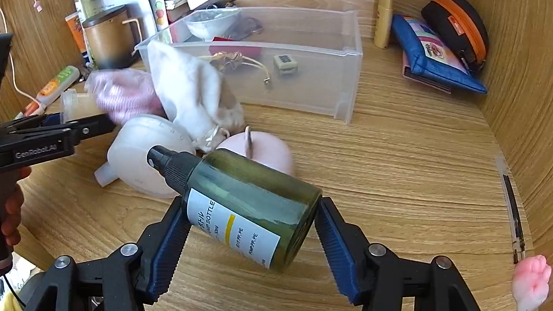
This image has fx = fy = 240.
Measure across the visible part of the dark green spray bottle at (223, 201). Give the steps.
Actual span ~ 3.6 cm
Endpoints: (209, 234), (244, 157)
Apparent span = sqrt((244 - 209)**2 + (234 - 157)**2) = 85 px
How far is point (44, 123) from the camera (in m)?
0.190
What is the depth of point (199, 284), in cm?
13.4
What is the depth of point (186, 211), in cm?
10.2
